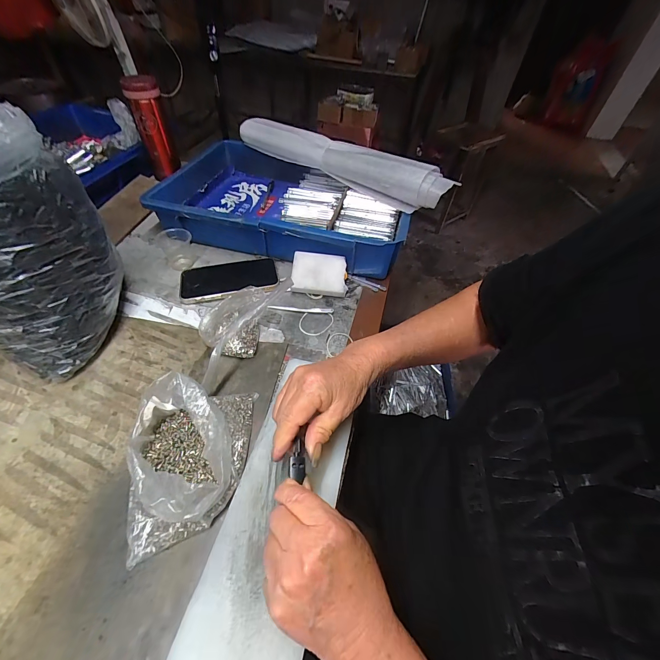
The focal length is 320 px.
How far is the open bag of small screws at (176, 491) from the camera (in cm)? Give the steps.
Opposite edges: (179, 373), (131, 569)
True span ≈ 19.0 cm
Span in pixels = √((179 − 131)² + (569 − 373)²) = 202 px
Distance from the camera = focal length × true span ÷ span in pixels = 320 × 19.0 ÷ 202 = 30.1 cm
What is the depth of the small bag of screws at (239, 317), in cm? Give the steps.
Opposite edges: (287, 277), (206, 391)
True span ≈ 17.2 cm
Span in pixels = √((287 − 206)² + (391 − 277)²) = 140 px
Distance from the camera = focal length × true span ÷ span in pixels = 320 × 17.2 ÷ 140 = 39.3 cm
